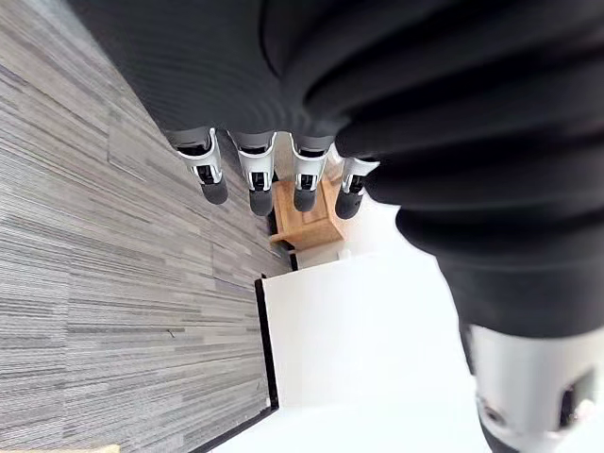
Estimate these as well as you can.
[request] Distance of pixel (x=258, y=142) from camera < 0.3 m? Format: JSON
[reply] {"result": true}
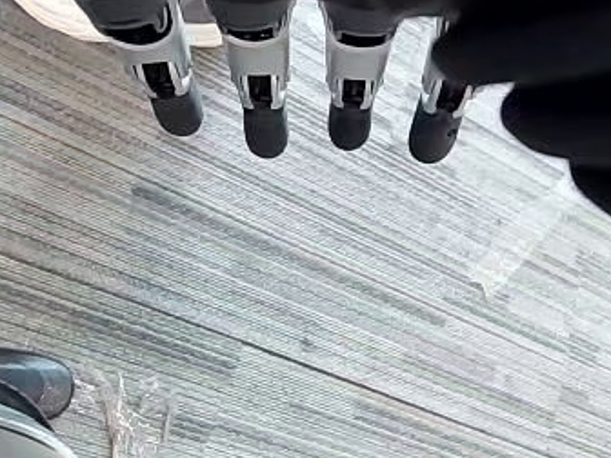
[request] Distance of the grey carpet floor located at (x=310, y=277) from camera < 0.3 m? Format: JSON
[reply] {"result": false}
